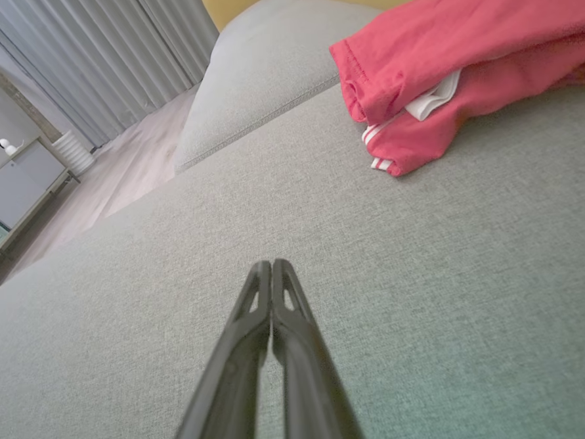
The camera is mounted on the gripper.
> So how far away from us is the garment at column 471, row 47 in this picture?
20.5 cm
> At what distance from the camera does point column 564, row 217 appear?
16.1 cm
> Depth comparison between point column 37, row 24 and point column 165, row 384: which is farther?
point column 37, row 24
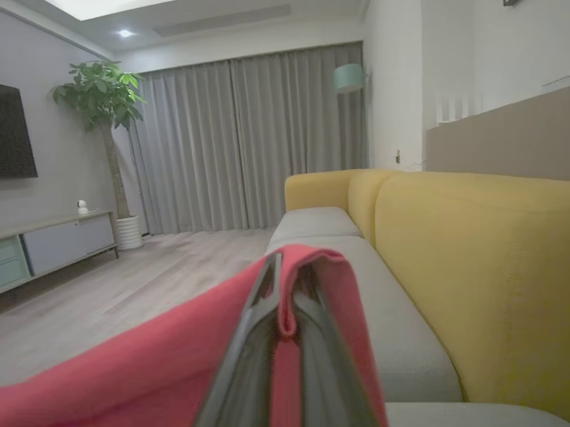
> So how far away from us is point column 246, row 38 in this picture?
354.5 cm
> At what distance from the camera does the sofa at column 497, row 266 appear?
49.3 cm
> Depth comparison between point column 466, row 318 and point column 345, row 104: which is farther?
point column 345, row 104
